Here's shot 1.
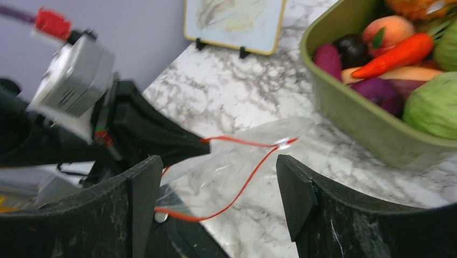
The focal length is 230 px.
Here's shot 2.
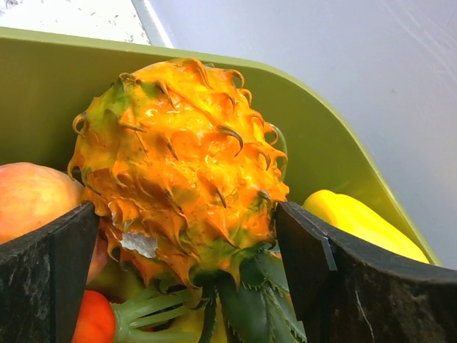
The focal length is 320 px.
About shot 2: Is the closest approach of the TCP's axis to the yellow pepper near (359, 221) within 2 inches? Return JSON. {"answer": false}
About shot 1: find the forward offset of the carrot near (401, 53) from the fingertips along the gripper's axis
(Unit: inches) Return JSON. {"answer_in": 8.8}
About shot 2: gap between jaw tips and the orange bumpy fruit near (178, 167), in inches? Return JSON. {"answer_in": 1.5}
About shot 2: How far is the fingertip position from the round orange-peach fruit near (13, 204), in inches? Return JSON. {"answer_in": 3.1}
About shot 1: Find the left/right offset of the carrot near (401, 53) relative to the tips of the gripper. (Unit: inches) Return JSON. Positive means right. {"right_in": 10.4}
